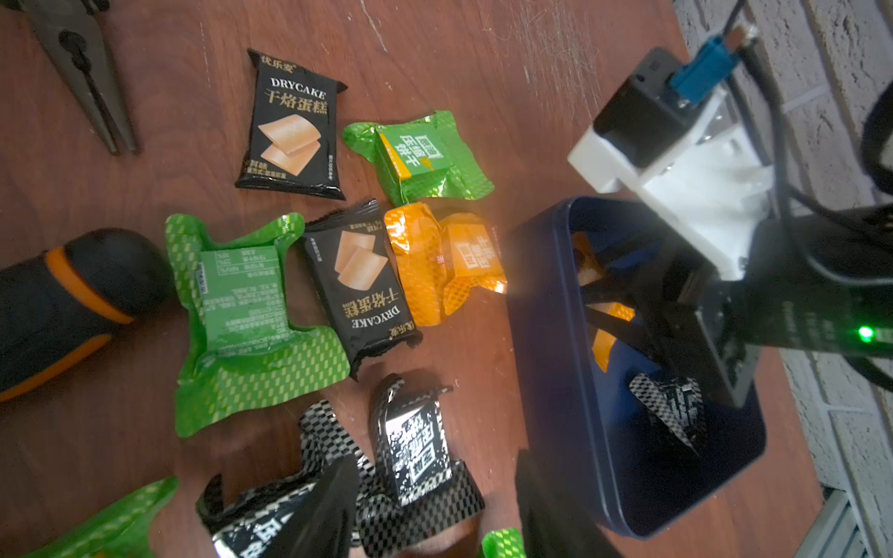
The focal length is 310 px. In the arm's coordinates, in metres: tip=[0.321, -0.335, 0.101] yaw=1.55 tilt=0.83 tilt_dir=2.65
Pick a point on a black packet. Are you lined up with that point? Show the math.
Black packet: at (293, 138)
Spot straight below the gripper: (380, 429)
Gap right in the picture ~ -0.053 m
Gap up in the picture ~ 0.138 m
Picture right, in the arm's axes = (cos(yaw), sin(yaw)) = (cos(1.55), sin(1.55)) = (0.021, 1.000)
Picture up, in the arm's axes = (-sin(yaw), cos(yaw)) = (-1.000, 0.021)
Move = gap right * picture right + gap up * picture up = -0.053 * (0.021, 1.000) + 0.138 * (-1.000, 0.021) = (-0.139, -0.050) m
New position = tip + move = (0.321, -0.335) + (-0.139, -0.050) = (0.182, -0.385) m
Length of the move = sqrt((-0.139)**2 + (-0.050)**2) = 0.148 m
Lined up (within 0.02 m)? 0.148 >= 0.02, so no
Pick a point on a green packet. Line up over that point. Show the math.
Green packet: at (420, 156)
Spot straight below the gripper: (380, 429)
Gap right in the picture ~ 0.017 m
Gap up in the picture ~ 0.146 m
Picture right, in the arm's axes = (cos(yaw), sin(yaw)) = (cos(1.55), sin(1.55)) = (0.021, 1.000)
Picture up, in the arm's axes = (-sin(yaw), cos(yaw)) = (-1.000, 0.021)
Move = gap right * picture right + gap up * picture up = 0.017 * (0.021, 1.000) + 0.146 * (-1.000, 0.021) = (-0.146, 0.020) m
New position = tip + move = (0.321, -0.335) + (-0.146, 0.020) = (0.175, -0.315) m
Length of the move = sqrt((-0.146)**2 + 0.020**2) = 0.147 m
Lined up already (within 0.02 m)? 0.147 >= 0.02, so no
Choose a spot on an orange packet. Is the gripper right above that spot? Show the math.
Orange packet: at (448, 252)
Spot straight below the gripper: (380, 429)
Gap right in the picture ~ 0.037 m
Gap up in the picture ~ 0.091 m
Picture right, in the arm's axes = (cos(yaw), sin(yaw)) = (cos(1.55), sin(1.55)) = (0.021, 1.000)
Picture up, in the arm's axes = (-sin(yaw), cos(yaw)) = (-1.000, 0.021)
Move = gap right * picture right + gap up * picture up = 0.037 * (0.021, 1.000) + 0.091 * (-1.000, 0.021) = (-0.090, 0.039) m
New position = tip + move = (0.321, -0.335) + (-0.090, 0.039) = (0.231, -0.296) m
Length of the move = sqrt((-0.090)**2 + 0.039**2) = 0.098 m
Lined up (within 0.02 m)? 0.098 >= 0.02, so no
